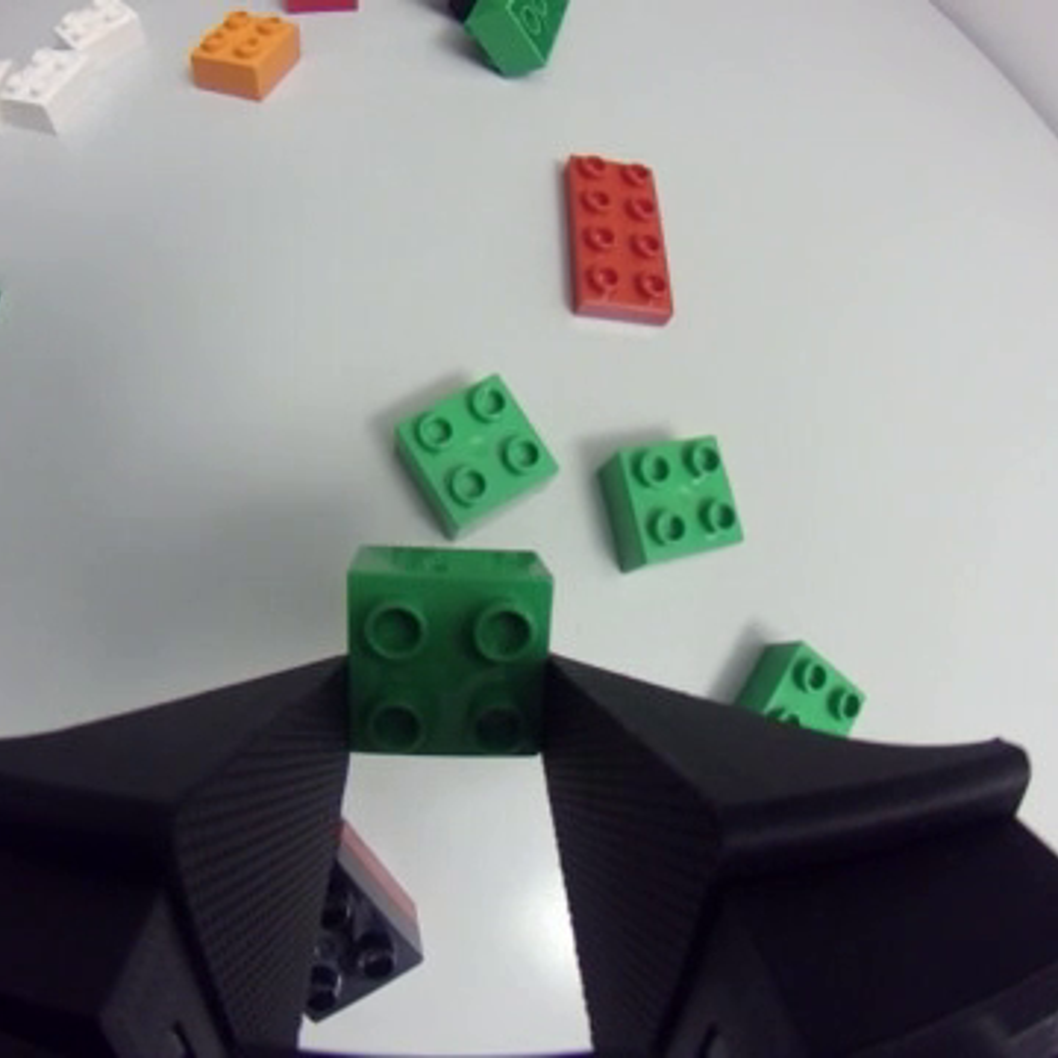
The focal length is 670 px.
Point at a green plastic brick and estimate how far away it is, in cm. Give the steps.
Location: (445, 606)
Endpoints: (348, 650), (548, 650)
Size in the image = 548 - 348 = 200 px
Physical size ≈ 3.1 cm
Distance from the camera = focal length · physical size / size in the image = 670 · 3.1 / 200 = 10.4 cm
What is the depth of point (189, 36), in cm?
22.5
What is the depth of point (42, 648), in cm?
16.3
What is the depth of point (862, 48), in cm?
28.2
